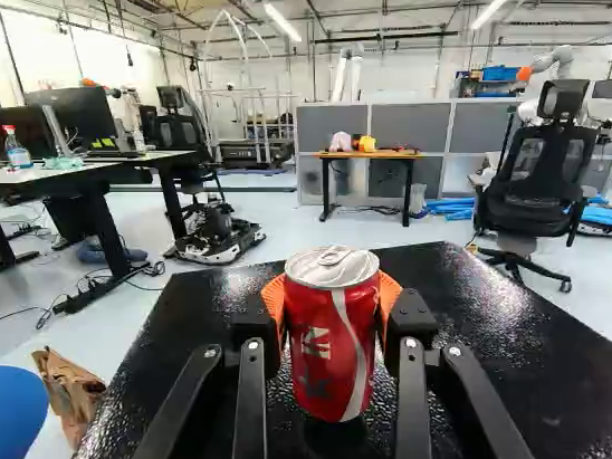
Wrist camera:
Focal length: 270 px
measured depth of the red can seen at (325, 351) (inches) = 6.0
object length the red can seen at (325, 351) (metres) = 0.112
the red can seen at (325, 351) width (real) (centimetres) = 5.0
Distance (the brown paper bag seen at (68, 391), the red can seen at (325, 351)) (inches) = 43.1
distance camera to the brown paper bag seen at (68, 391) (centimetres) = 78.7
